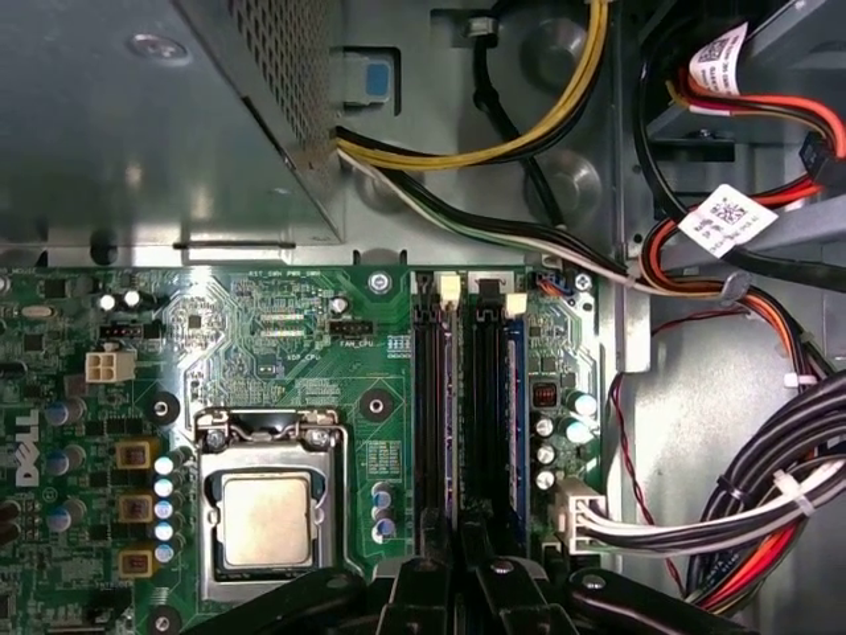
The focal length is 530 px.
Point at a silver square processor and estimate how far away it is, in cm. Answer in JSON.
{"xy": [266, 508], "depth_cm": 17.8}
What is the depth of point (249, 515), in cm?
17.8
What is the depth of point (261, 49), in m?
0.08
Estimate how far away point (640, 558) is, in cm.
20.1
